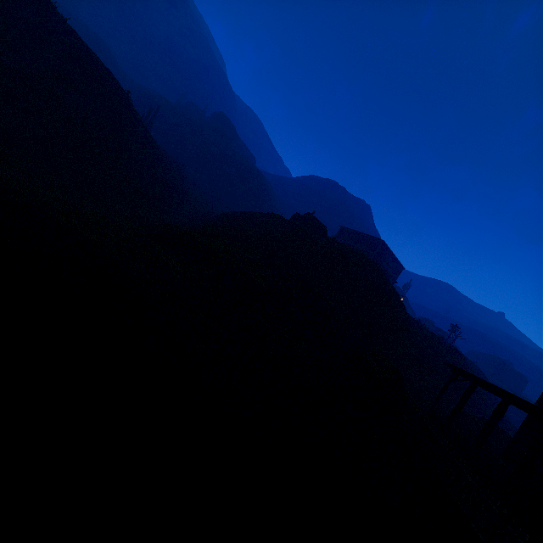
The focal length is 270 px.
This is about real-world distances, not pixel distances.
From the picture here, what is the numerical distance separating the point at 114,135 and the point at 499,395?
99.6 ft

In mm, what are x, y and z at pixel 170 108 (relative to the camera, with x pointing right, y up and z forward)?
(-20364, 32804, 54531)

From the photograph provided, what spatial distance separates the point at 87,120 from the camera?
20766 mm

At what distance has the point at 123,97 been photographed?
25.5 m

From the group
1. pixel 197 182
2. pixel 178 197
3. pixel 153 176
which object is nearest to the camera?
pixel 153 176

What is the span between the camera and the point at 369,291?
22.1 metres

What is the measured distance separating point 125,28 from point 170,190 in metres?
70.6

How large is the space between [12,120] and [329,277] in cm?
2368

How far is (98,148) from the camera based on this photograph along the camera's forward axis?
2125cm

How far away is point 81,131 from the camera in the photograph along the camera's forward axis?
798 inches

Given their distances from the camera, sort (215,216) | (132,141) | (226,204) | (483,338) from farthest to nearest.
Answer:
(483,338) → (226,204) → (215,216) → (132,141)

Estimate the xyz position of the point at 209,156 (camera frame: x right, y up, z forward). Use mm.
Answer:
(-12295, 22667, 53531)

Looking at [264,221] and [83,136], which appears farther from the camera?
[264,221]

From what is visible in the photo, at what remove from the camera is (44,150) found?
1797 cm

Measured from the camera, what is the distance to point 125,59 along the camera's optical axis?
6600cm

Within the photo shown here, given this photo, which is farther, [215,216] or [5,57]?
[215,216]

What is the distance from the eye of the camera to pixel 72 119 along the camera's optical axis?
19.9 metres

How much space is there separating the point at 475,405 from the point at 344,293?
64.9 ft

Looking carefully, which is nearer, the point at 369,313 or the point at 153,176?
the point at 369,313

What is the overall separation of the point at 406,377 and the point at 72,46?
121 ft

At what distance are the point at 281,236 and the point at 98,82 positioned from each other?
766 inches

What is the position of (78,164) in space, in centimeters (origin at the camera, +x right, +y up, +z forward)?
(-1391, 773, 1956)

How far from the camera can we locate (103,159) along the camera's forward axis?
2148 centimetres
